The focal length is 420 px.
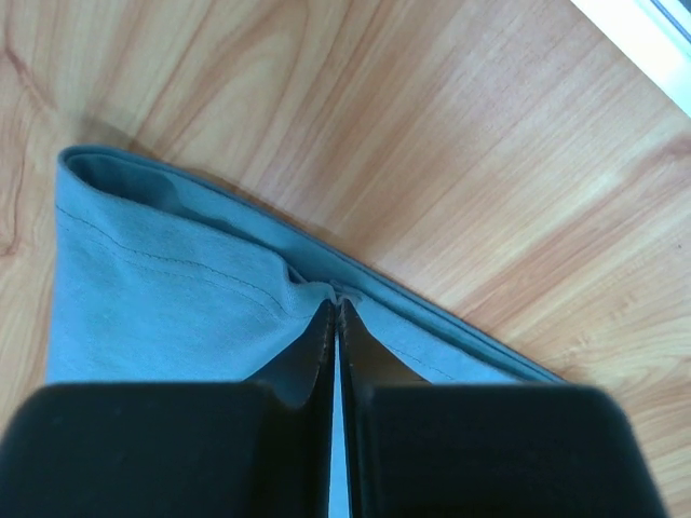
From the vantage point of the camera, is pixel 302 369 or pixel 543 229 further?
pixel 543 229

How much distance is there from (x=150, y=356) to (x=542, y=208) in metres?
0.165

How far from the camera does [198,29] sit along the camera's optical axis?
115 millimetres

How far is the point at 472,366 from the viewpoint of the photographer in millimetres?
171

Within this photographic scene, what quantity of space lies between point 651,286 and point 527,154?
0.072m

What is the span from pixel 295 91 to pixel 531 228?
88 mm

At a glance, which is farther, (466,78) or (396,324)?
(396,324)

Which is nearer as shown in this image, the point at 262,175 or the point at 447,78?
the point at 447,78

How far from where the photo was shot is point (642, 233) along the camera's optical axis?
5.39 inches

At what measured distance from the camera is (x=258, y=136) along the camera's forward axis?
5.12 inches

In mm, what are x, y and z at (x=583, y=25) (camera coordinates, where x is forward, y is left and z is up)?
(106, -63, 60)

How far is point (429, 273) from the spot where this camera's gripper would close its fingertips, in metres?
0.037

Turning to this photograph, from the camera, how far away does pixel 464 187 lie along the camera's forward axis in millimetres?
134

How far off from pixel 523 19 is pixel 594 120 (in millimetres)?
36

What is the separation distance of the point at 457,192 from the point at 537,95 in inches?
1.40

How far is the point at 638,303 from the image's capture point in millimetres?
153

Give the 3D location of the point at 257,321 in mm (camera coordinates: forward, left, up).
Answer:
(166, 33, -25)

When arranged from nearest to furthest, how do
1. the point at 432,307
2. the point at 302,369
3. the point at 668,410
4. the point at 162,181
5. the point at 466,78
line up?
the point at 302,369
the point at 466,78
the point at 162,181
the point at 432,307
the point at 668,410

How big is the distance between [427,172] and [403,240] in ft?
0.085

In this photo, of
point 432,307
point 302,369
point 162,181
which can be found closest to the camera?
point 302,369

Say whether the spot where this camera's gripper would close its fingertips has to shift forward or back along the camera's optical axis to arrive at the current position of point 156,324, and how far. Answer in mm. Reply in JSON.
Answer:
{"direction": "forward", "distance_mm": 19}

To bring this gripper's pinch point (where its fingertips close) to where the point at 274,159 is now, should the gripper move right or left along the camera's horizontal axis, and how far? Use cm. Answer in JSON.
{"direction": "left", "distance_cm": 2.0}

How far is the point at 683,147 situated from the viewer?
0.121 m

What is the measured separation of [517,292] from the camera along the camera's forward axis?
154mm

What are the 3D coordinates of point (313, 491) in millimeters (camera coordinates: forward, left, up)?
(68, 4, -39)

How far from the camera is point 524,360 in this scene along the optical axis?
17.1 cm

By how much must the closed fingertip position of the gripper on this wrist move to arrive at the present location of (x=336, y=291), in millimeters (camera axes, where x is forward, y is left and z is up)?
(6, 1, 7)
